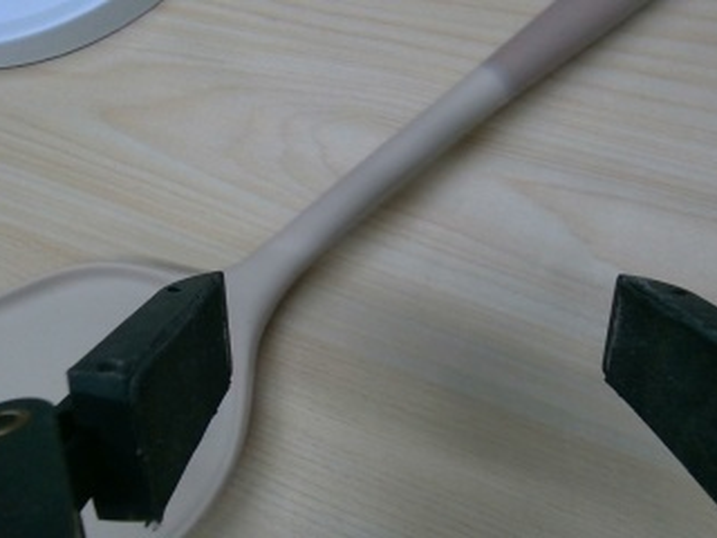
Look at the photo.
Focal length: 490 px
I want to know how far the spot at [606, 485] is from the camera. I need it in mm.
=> Maybe 130 mm.
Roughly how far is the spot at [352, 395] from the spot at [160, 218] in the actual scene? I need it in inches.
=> Close to 3.7 in.
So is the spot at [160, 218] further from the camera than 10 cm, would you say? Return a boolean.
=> True
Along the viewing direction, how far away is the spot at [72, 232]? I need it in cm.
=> It's 18.0 cm away.
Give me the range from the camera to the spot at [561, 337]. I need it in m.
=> It's 0.142 m away.
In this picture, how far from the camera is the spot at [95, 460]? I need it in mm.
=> Close to 67 mm.
